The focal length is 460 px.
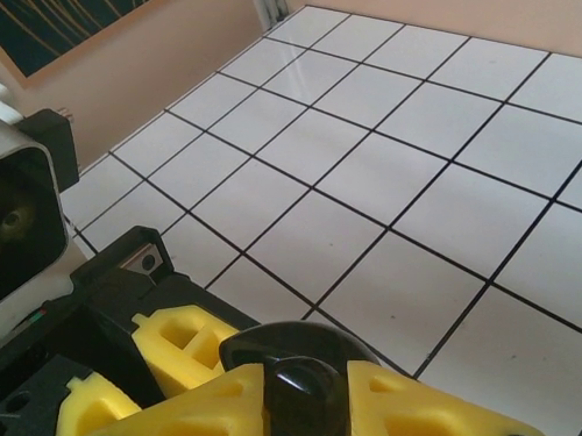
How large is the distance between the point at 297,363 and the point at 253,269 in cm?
35.0

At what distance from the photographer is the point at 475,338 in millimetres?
333

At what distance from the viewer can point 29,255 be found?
0.386ft

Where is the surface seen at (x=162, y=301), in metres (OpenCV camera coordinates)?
(-0.039, 0.026, 0.141)

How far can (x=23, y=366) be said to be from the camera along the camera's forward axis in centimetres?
13.0

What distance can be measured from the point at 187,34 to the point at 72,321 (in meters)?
0.68

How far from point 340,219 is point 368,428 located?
381mm

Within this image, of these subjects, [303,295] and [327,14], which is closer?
[303,295]

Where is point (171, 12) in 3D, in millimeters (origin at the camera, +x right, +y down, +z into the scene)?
(-181, -313, 698)

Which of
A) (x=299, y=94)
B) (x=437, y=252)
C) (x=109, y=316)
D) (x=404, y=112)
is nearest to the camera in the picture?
(x=109, y=316)

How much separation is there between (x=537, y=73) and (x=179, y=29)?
0.51m

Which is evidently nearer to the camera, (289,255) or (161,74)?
(289,255)

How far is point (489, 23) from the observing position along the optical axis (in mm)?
547

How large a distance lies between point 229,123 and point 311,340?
0.52 meters

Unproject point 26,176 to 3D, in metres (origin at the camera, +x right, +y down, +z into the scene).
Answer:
(-0.061, -0.010, 0.105)

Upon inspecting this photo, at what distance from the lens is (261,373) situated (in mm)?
85

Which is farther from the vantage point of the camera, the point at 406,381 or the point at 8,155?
the point at 8,155

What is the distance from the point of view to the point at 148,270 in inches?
6.82

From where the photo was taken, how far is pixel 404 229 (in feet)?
1.36

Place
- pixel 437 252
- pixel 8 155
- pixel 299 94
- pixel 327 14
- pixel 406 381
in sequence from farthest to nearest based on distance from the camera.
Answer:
1. pixel 327 14
2. pixel 299 94
3. pixel 437 252
4. pixel 8 155
5. pixel 406 381

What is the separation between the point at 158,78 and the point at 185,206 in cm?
30.2

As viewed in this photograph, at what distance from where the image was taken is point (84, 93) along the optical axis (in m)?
0.66

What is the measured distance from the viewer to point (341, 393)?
81mm
